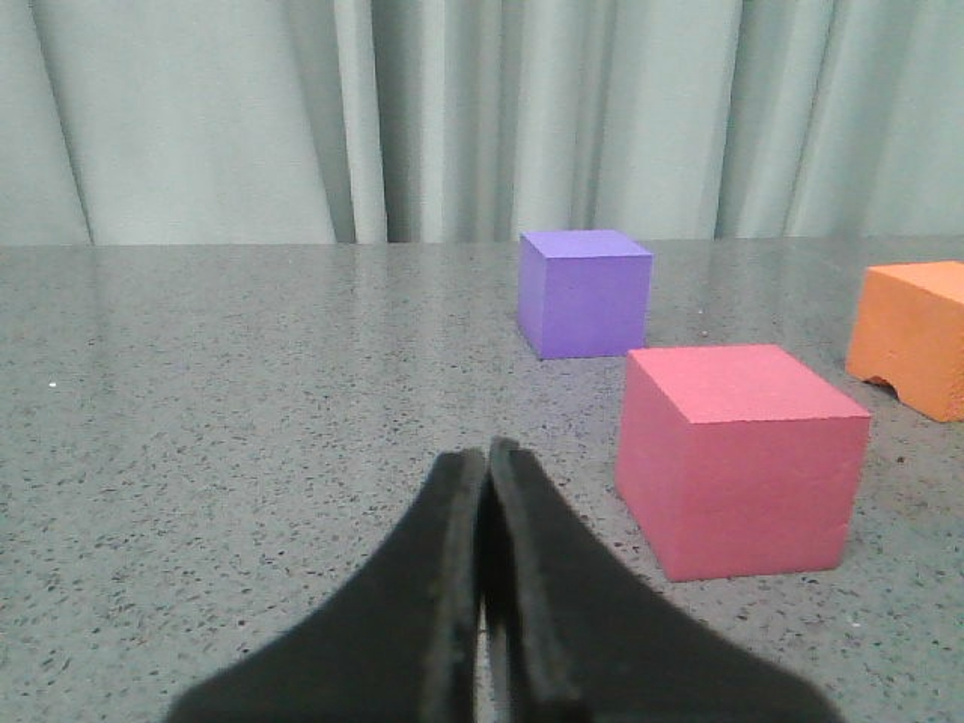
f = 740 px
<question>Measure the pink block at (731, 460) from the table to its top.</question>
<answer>5.9 cm</answer>
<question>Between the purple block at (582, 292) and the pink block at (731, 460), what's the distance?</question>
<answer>18.4 cm</answer>
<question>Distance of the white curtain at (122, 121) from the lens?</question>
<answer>59.2 cm</answer>
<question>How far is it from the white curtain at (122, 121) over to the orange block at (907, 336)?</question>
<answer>56.9 cm</answer>
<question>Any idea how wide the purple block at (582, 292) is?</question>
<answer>7.8 cm</answer>
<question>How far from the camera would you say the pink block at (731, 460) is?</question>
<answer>22.9 cm</answer>
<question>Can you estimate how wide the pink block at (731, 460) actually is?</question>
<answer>8.5 cm</answer>
